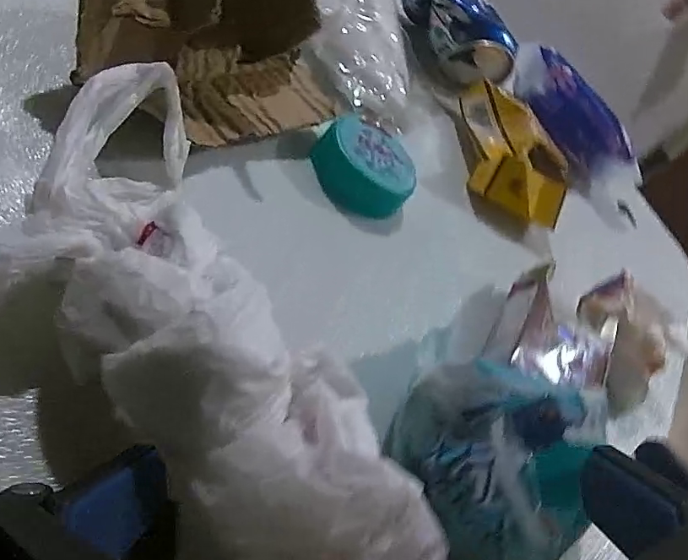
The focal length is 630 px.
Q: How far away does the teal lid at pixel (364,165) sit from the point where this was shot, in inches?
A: approx. 10.7 inches
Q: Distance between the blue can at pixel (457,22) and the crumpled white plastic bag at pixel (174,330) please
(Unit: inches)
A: approx. 12.8 inches
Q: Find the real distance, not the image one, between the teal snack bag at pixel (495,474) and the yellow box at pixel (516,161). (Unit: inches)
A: approx. 8.2 inches
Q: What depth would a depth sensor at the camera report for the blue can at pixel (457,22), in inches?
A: approx. 15.0 inches
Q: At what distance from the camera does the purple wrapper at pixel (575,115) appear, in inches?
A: approx. 18.3 inches
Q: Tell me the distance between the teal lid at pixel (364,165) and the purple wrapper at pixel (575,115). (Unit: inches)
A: approx. 10.8 inches
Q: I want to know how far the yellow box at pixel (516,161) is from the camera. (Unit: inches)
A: approx. 13.2 inches
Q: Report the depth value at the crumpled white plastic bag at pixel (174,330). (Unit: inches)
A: approx. 5.1 inches
